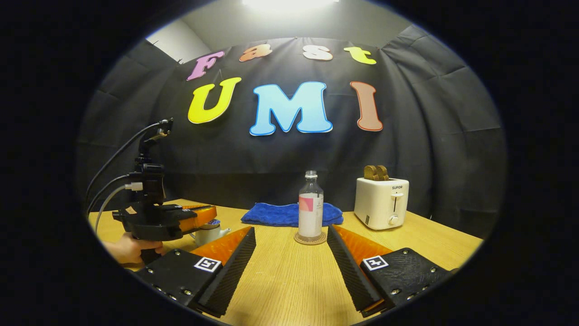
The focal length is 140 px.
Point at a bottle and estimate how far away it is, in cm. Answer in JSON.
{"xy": [310, 203], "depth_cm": 31.2}
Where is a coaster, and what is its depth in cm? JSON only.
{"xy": [322, 239], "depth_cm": 32.5}
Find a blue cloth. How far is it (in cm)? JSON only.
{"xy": [266, 214], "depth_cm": 47.8}
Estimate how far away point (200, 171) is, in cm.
59.9
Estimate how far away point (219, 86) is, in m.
0.622
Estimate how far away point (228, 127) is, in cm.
59.9
